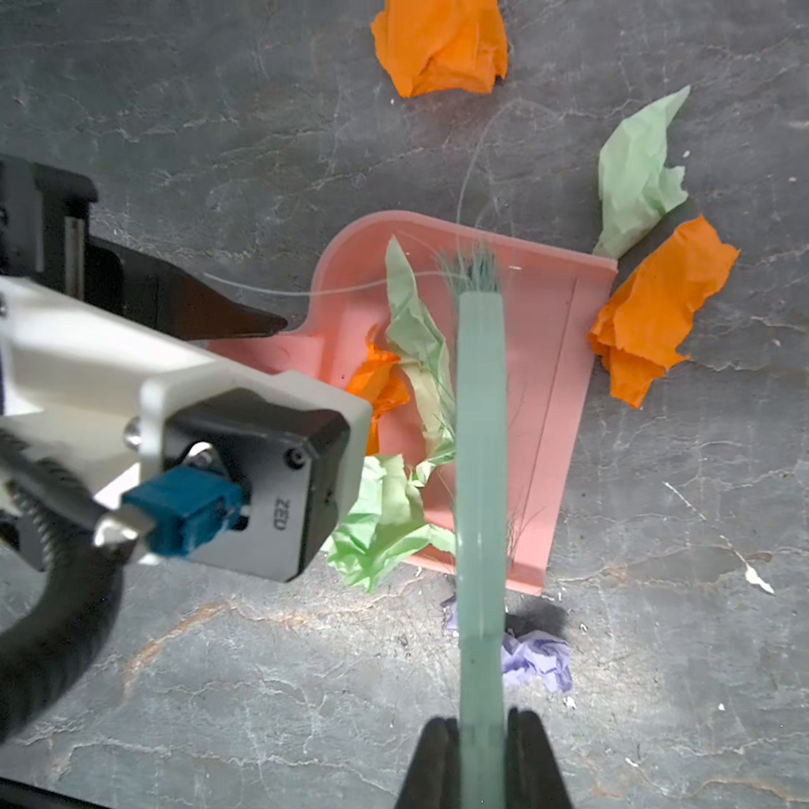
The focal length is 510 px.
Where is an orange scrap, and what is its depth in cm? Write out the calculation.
Pixel: (644, 321)
Edges: (627, 280), (689, 332)
Size in pixels = √((689 - 627)² + (332 - 280)²) = 81 px
True size ≈ 3.5 cm
Depth = focal length × true size / size in pixels = 510 × 3.5 / 81 = 22.0 cm
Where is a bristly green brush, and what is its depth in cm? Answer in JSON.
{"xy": [482, 738], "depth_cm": 8.0}
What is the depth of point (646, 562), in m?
0.24
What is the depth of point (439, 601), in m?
0.25
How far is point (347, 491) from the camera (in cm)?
12.9
